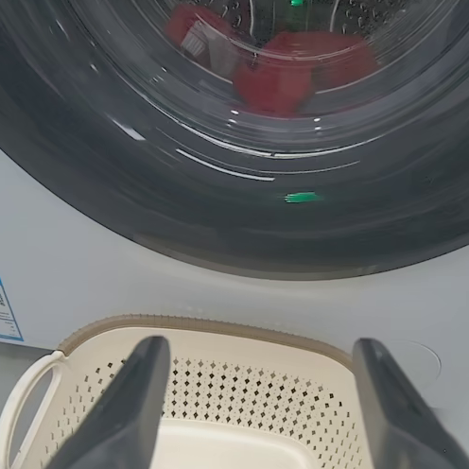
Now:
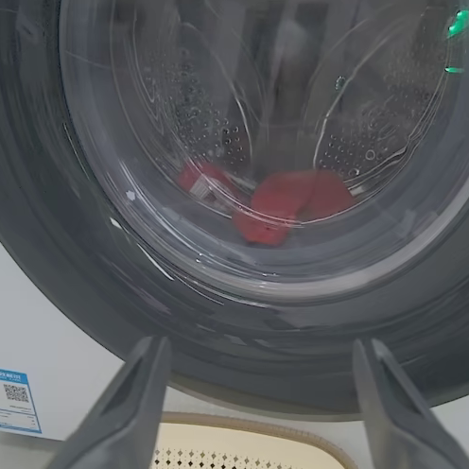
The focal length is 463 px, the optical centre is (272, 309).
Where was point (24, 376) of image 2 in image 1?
out of view
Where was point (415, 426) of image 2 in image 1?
on the gripper
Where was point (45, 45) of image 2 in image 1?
out of view
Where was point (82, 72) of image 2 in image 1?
out of view
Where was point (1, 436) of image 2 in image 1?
out of view
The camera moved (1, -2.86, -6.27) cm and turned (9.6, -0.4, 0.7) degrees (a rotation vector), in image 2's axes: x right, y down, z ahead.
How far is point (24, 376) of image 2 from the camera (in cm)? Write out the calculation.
In image 1: out of view, so can't triangulate
Estimated depth: about 50.4 cm
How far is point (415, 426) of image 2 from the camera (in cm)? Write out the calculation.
In image 1: it moves with the camera, so can't triangulate
Estimated depth: about 7.7 cm
